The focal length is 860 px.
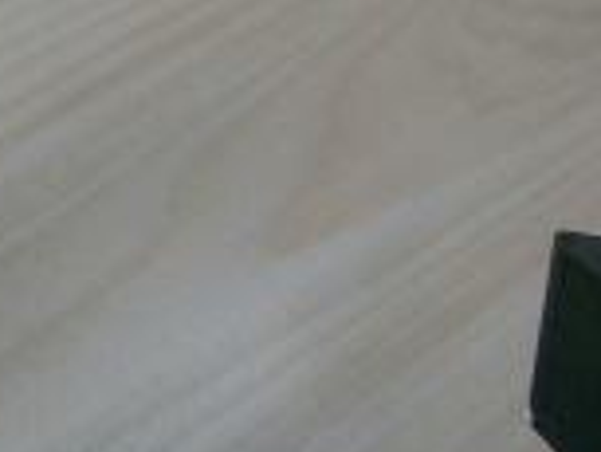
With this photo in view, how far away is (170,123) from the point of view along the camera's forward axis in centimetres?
17.4

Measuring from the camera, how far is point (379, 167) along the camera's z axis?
0.574 ft

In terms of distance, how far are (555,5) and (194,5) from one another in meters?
0.08

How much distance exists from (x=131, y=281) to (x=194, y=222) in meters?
0.02

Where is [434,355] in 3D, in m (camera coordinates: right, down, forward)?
(0.022, 0.022, 0.153)

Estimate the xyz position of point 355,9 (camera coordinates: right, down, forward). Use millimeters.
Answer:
(12, -49, 200)

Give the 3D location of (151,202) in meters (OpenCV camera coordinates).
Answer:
(-0.029, -0.005, 0.162)

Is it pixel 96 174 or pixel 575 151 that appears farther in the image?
pixel 575 151

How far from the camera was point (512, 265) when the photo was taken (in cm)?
16.6

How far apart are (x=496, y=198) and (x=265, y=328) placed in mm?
55

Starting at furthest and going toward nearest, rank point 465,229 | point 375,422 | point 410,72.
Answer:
point 410,72, point 465,229, point 375,422

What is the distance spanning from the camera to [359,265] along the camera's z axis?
0.16 metres

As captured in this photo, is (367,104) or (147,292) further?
(367,104)

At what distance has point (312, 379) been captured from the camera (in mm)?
147

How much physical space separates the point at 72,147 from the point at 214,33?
0.145 ft

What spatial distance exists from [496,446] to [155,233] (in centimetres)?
6.9

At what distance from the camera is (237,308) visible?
152mm

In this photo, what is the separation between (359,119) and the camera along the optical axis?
18.1 cm

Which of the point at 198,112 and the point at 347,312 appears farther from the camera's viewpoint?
the point at 198,112

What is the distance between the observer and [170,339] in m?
0.15

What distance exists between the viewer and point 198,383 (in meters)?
0.14

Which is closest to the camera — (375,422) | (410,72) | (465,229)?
(375,422)

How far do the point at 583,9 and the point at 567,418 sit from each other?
139 mm
